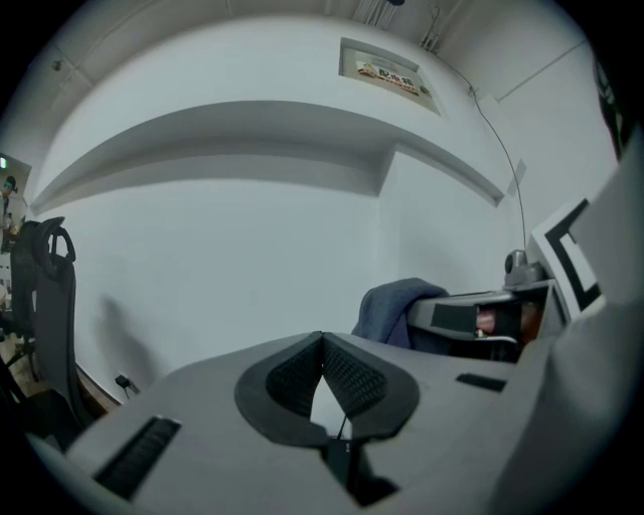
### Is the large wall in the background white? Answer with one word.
Yes

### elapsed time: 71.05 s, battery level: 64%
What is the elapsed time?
71.05 s

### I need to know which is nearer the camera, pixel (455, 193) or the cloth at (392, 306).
the cloth at (392, 306)

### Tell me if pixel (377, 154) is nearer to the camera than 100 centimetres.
yep

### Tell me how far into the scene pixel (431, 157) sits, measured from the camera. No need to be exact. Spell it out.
thirty-eight centimetres

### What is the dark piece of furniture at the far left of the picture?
An office chair

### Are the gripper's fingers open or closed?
The gripper looks closed, with its fingertips meeting.

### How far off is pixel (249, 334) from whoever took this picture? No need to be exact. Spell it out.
forty-one centimetres

